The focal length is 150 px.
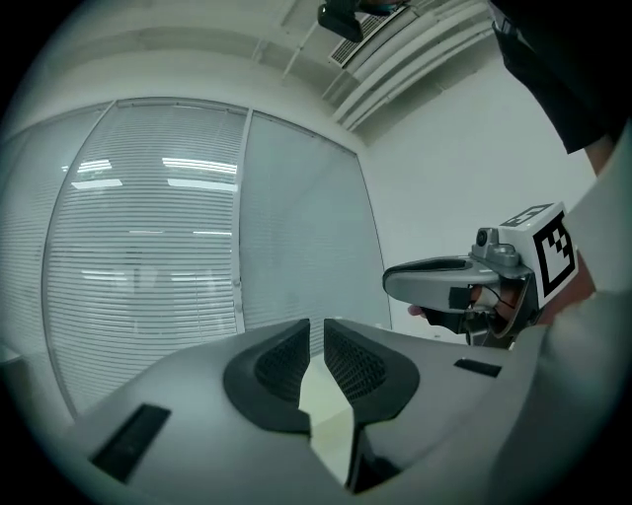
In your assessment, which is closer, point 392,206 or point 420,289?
point 420,289

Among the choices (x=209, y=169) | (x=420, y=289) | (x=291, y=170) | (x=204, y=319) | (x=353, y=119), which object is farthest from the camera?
(x=353, y=119)

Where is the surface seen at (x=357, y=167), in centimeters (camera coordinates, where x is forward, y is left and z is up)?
(151.5, -47.3, 96.2)

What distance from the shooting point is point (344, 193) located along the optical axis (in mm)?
1209

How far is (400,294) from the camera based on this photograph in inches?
5.27

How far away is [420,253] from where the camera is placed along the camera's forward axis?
1.00 metres

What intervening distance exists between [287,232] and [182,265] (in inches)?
21.14

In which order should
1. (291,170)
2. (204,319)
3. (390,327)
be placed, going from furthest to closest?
1. (390,327)
2. (291,170)
3. (204,319)

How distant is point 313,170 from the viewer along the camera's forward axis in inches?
42.63

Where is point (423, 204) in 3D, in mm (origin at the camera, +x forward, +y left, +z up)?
(1010, -855, 380)

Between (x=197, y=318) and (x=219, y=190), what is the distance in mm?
605

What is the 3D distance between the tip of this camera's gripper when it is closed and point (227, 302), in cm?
60.4

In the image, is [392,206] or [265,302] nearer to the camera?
[265,302]

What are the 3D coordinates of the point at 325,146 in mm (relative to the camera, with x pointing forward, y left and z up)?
(1276, -92, 1037)

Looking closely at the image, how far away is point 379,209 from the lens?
1.31 m

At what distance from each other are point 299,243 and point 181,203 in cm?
63.9

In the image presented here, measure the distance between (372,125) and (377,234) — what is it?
4.490 ft

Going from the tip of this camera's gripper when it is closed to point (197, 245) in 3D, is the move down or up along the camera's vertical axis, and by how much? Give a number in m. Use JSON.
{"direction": "up", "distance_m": 0.084}

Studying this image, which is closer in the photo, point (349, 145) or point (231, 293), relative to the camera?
point (231, 293)

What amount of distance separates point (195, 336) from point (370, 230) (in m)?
1.39

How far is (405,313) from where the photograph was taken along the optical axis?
1050 millimetres

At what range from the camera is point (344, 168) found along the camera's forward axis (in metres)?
1.34

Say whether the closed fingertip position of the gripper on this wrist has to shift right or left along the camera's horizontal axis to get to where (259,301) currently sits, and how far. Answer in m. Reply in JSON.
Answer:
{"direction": "left", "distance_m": 0.267}

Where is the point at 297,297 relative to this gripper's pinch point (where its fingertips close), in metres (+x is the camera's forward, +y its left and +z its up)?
(0.636, 0.102, -0.182)

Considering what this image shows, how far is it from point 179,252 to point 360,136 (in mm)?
2113

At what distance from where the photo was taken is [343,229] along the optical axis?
107.7 cm

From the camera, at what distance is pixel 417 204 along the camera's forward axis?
3.436 ft
